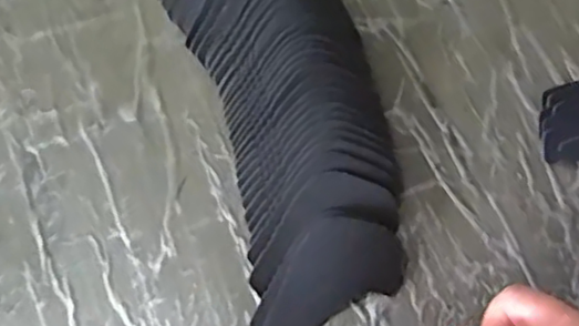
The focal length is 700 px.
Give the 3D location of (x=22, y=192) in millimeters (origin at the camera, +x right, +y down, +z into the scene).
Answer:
(-151, 15, 435)

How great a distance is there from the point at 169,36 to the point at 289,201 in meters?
0.145

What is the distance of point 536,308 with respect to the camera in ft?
1.111

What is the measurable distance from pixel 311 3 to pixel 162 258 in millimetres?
169

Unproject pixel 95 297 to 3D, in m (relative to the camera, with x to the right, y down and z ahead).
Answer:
(-0.103, 0.072, 0.410)

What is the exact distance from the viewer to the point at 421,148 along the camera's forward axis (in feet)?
1.366

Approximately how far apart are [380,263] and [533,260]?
0.285 feet

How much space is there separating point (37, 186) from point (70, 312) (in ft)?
0.252

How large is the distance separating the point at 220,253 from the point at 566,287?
194mm

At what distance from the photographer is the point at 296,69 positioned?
40.3 cm

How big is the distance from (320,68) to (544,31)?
0.152 m

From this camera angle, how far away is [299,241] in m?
0.384

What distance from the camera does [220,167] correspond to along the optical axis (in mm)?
426

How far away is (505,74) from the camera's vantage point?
1.396 feet

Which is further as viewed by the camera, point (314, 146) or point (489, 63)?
point (489, 63)

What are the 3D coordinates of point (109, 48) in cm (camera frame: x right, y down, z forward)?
(-11.2, -7.4, 46.1)

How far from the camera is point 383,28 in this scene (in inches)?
17.52

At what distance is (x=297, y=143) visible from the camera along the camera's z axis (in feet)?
1.296

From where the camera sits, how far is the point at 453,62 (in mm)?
432
